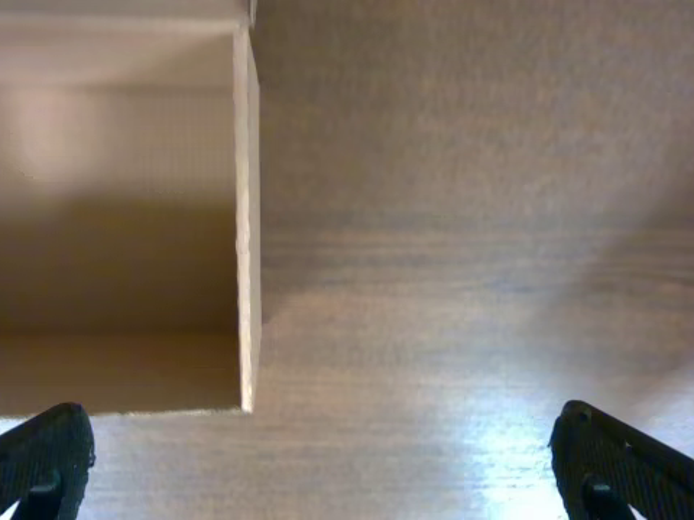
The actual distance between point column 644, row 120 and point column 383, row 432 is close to 9.5 in.
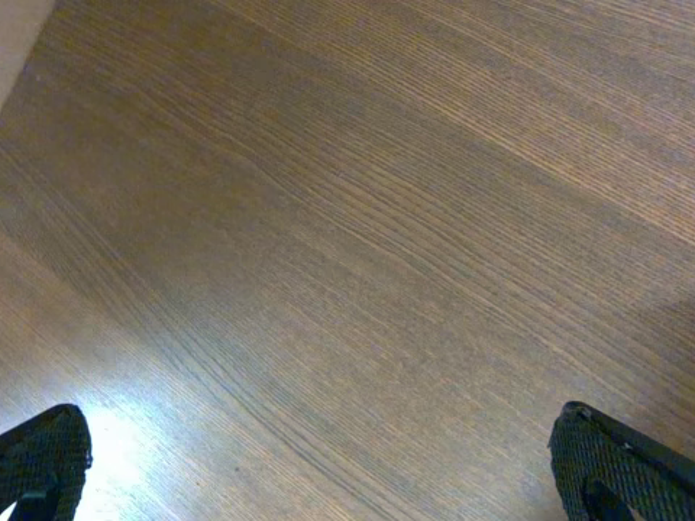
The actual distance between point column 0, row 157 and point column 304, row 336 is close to 14.1 in.
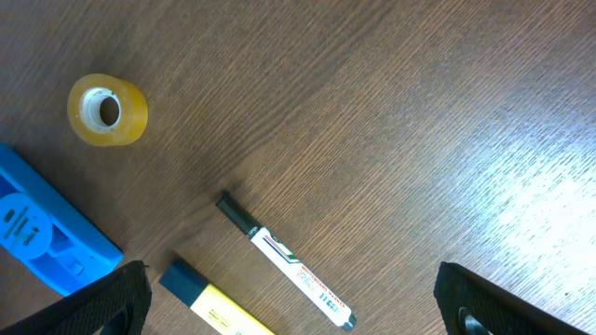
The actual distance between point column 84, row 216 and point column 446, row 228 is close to 11.7 in.
